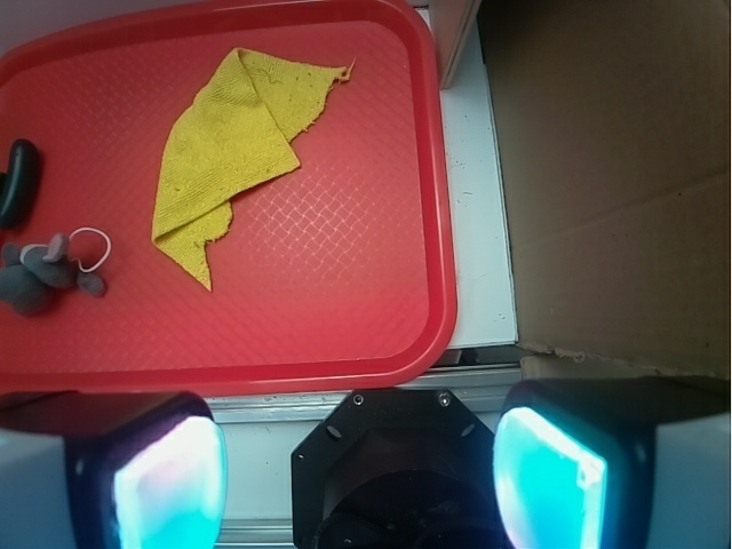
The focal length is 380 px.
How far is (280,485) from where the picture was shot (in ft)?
0.97

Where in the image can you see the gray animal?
(44,271)

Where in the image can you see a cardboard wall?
(618, 173)

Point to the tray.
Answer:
(344,309)
